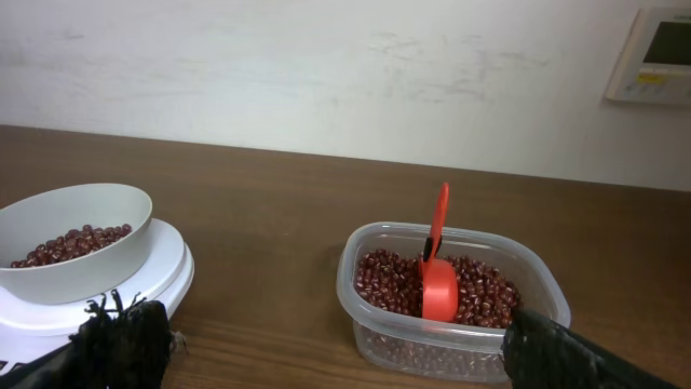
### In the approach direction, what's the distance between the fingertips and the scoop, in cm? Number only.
14.1

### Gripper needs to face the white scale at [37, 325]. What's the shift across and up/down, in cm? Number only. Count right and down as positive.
[-21.6, 11.5]

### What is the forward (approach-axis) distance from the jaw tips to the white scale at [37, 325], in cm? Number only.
11.1

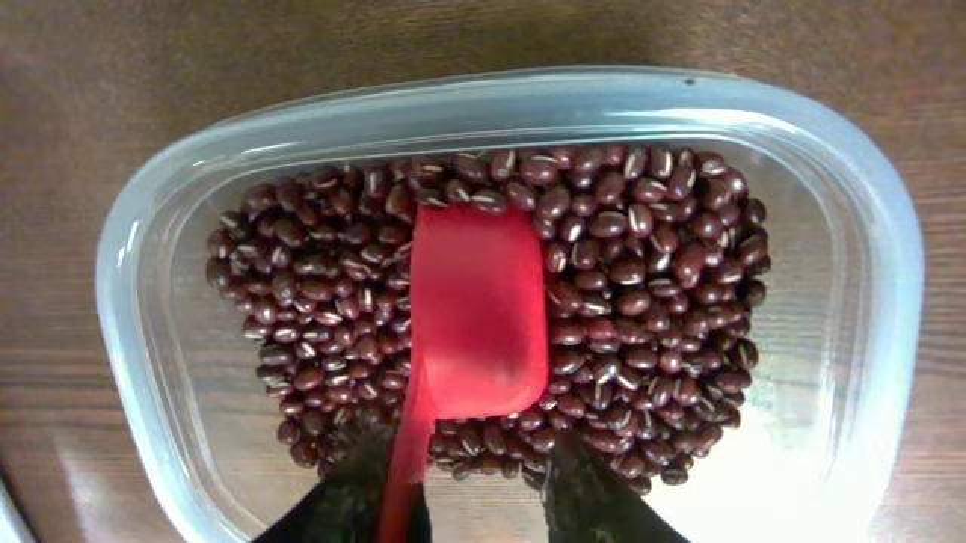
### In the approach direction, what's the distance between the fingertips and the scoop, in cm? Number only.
1.3

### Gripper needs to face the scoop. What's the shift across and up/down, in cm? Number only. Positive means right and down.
[0.0, -0.8]

